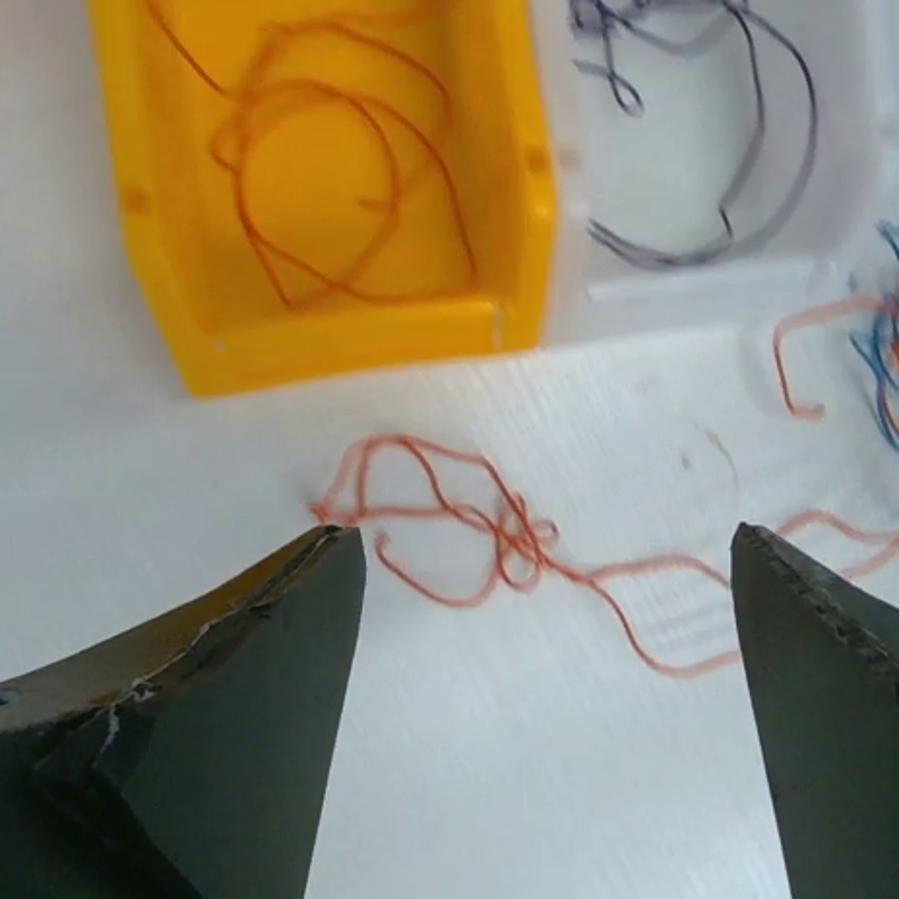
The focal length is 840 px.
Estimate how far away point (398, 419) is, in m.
0.32
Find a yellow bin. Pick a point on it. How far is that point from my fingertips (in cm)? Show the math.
Where the fingertips would meet: pixel (540, 543), depth ≈ 14.9 cm
Yellow bin: pixel (322, 93), depth ≈ 30.9 cm
Ahead = object depth - fingertip depth = 30.9 - 14.9 = 16.0 cm
Right of the fingertips ≈ -8.3 cm
Down from the fingertips ≈ -14.7 cm
Total distance = √(ahead² + right² + down²) = √(16.0² + (-8.3)² + (-14.7)²) = 23.3 cm
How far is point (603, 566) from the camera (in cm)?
34.8
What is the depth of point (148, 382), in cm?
30.3
